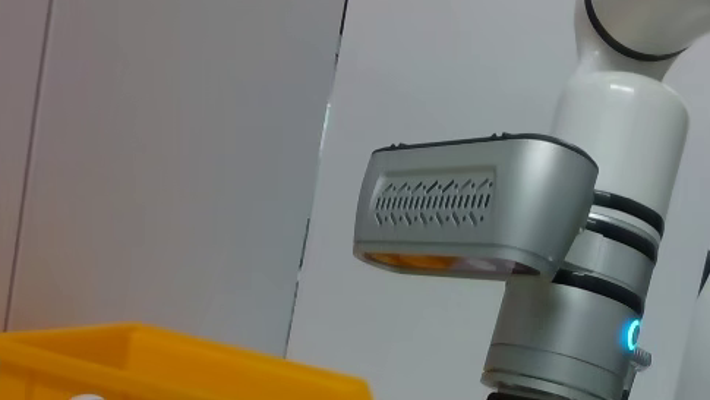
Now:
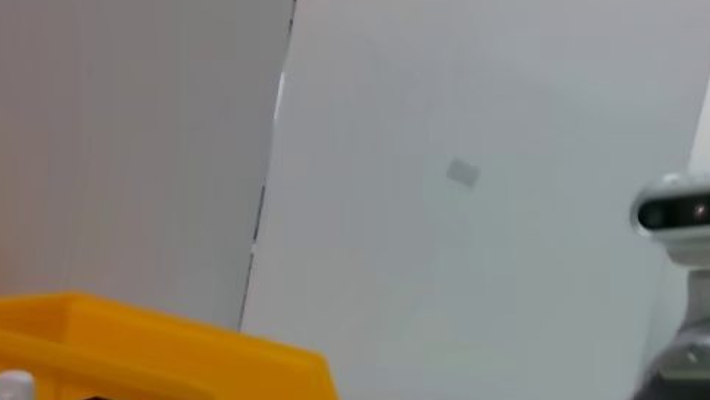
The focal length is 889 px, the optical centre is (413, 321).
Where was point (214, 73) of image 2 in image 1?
[263, 114]
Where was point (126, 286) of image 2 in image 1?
[180, 315]
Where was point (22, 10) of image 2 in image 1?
[89, 62]
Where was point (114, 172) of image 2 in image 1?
[170, 208]
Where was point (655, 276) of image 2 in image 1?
[689, 302]
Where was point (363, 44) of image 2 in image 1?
[404, 82]
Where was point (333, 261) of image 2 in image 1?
[374, 289]
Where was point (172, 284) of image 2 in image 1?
[222, 313]
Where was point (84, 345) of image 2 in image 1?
[142, 371]
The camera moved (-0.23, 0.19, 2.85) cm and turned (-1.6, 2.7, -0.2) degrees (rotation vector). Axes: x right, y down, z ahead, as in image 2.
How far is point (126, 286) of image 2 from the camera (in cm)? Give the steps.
Match in image 1: (180, 315)
Lens distortion: small
Without the rotation = (180, 315) rotated by (1.6, -2.7, 0.2) degrees = (135, 289)
Disparity in x = 135 − 126 = 9 px, too small to triangulate
Depth ≈ 71.0 cm
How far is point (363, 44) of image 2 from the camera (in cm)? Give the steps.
Match in image 1: (404, 82)
Lens distortion: small
Without the rotation = (404, 82) rotated by (1.6, -2.7, 0.2) degrees = (363, 55)
Disparity in y = 55 − 44 = 11 px
Pixels from centre = 55 − 321 = -266 px
Depth = (focal length × move down − pixels from centre × move ahead) ÷ disparity = (889 × 0.19 − (-266) × 2.85) ÷ 11 = (168.91 − (-758.1)) ÷ 11 = 927.01 ÷ 11 = 84.3 cm
